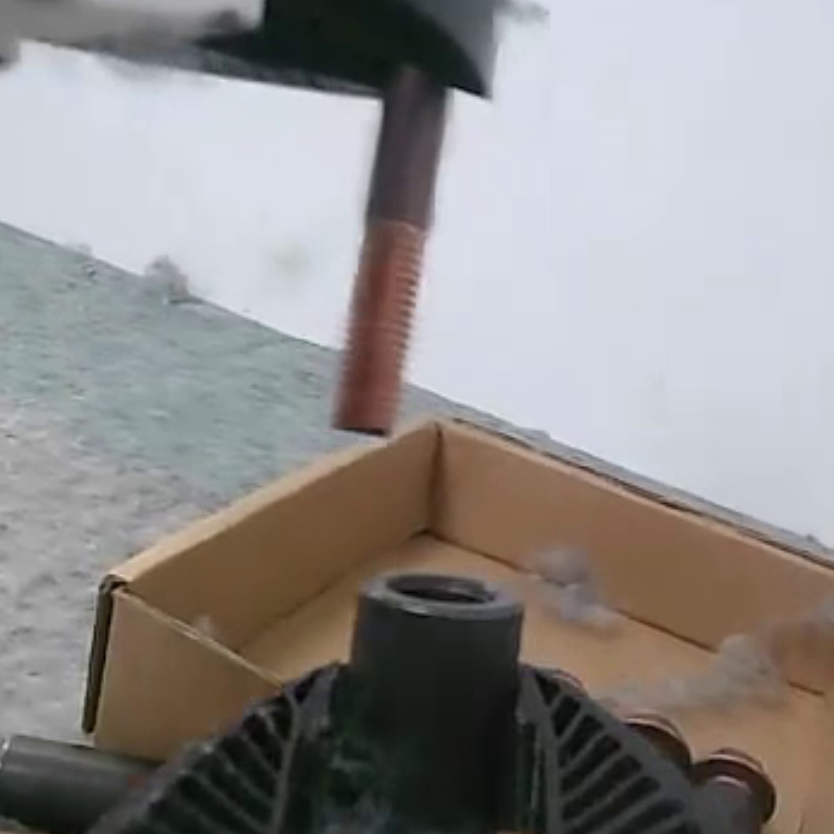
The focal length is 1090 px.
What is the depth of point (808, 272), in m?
0.41
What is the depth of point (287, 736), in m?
0.11
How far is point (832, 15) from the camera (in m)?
0.38
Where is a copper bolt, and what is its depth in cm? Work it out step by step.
Location: (402, 200)
Opposite edges: (364, 431), (420, 75)
Size in the image = √((420 − 364)² + (431 − 75)²) = 360 px
True size ≈ 5.0 cm
Depth = focal length × true size / size in the image = 1090 × 5.0 / 360 = 15.1 cm
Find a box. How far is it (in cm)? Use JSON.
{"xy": [229, 609], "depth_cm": 27.6}
